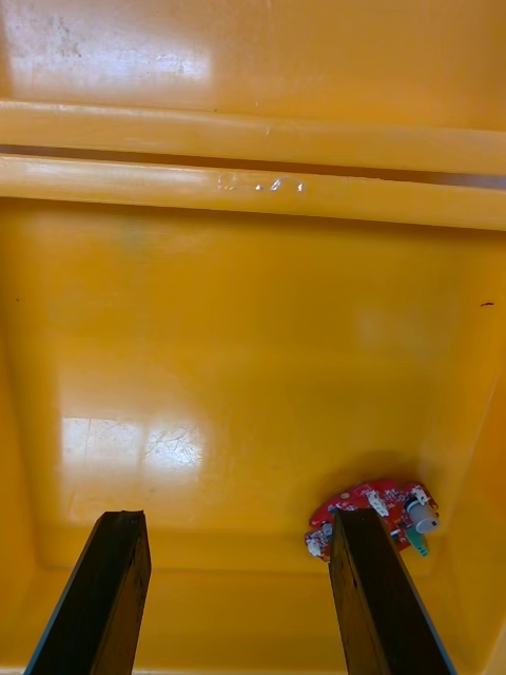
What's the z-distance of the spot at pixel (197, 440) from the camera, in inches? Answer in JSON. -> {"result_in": 10.5}
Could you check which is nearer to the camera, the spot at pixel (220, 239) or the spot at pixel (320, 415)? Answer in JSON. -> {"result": "spot at pixel (220, 239)"}
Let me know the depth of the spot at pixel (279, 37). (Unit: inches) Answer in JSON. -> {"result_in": 7.5}
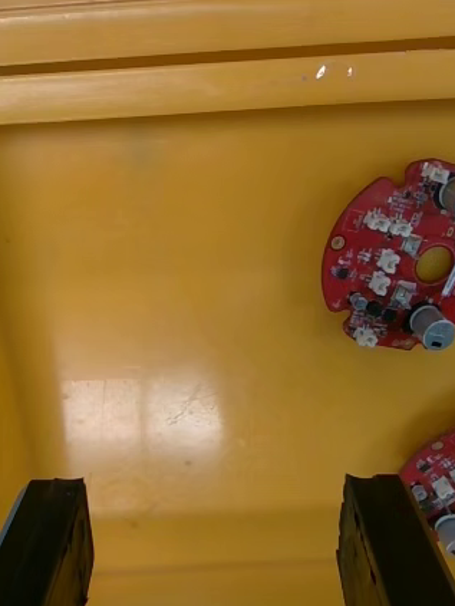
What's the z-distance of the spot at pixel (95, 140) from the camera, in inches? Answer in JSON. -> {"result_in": 9.3}
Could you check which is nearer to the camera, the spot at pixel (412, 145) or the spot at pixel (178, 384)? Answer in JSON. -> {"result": "spot at pixel (412, 145)"}
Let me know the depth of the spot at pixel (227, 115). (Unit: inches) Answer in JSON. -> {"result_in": 9.2}
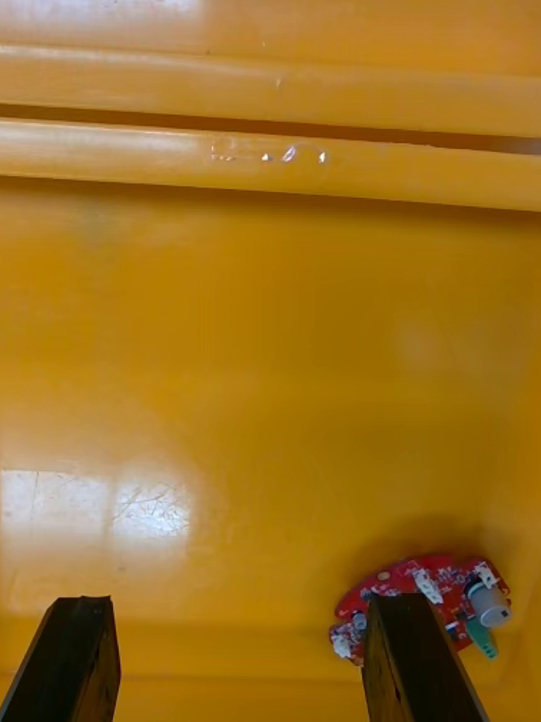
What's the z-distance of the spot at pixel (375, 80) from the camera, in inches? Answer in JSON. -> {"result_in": 5.8}
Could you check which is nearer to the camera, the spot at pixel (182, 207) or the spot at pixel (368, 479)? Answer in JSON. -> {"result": "spot at pixel (182, 207)"}
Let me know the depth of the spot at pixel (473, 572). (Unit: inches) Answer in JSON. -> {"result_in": 11.0}
